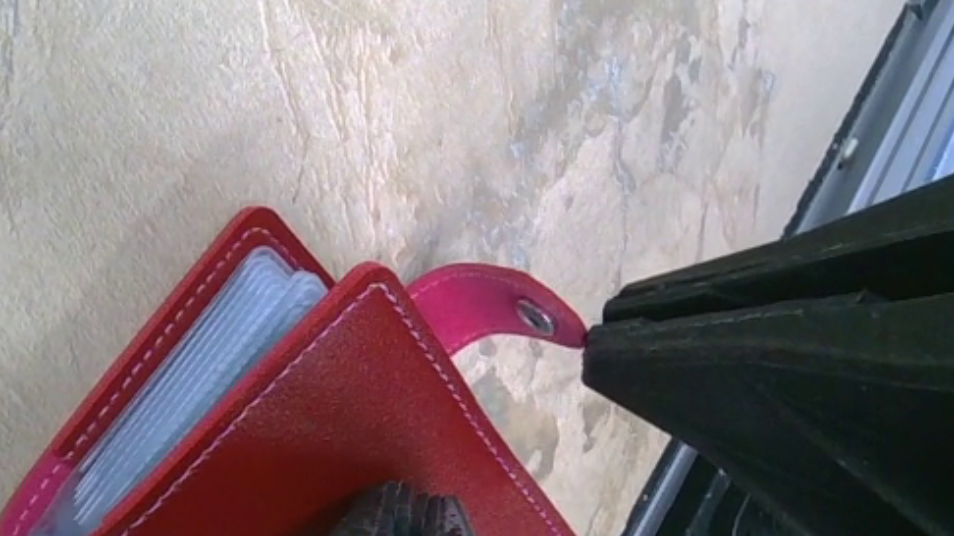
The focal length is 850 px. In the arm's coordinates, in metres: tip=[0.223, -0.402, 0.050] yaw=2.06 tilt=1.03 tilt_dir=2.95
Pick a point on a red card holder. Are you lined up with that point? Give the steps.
Red card holder: pixel (350, 413)
Spot straight below the gripper: (277, 468)
Error right in the picture ≈ -0.010 m (as if seen from straight overhead; perspective puts the point's pixel right of the landing spot)
Error up in the picture ≈ 0.017 m
Picture right, in the arm's axes = (cos(yaw), sin(yaw)) = (cos(2.06), sin(2.06)) = (-0.470, 0.883)
Picture up, in the arm's axes = (-sin(yaw), cos(yaw)) = (-0.883, -0.470)
Move = error right * picture right + error up * picture up = -0.010 * (-0.470, 0.883) + 0.017 * (-0.883, -0.470) = (-0.010, -0.017) m
Goal = tip + move = (0.223, -0.402) + (-0.010, -0.017) = (0.213, -0.419) m
Length of the move = sqrt((-0.010)^2 + (-0.017)^2) = 0.01972 m
Lined up (within 0.02 m)? 0.01972 < 0.02, so yes
